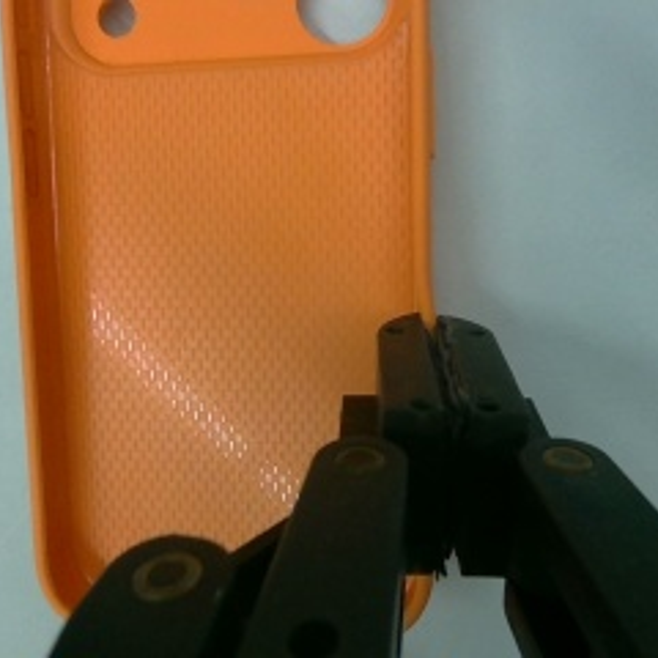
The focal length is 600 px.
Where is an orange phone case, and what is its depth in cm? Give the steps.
Position in the image: (220, 141)
Opposite edges: (20, 307), (429, 302)
Size in pixels = √((429 - 20)² + (307 - 302)²) = 409 px
Real size ≈ 7.0 cm
Distance from the camera = focal length · real size / size in pixels = 600 · 7.0 / 409 = 10.3 cm
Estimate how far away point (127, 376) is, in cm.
11.0
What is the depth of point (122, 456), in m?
0.115
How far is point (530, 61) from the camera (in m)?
0.112
